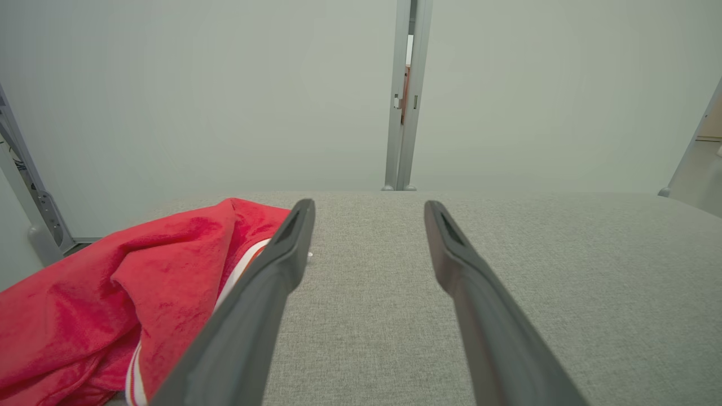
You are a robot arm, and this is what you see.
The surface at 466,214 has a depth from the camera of 42.6 centimetres.
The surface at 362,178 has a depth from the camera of 82.5 centimetres.
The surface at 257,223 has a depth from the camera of 31.6 centimetres.
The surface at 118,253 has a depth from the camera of 19.7 centimetres.
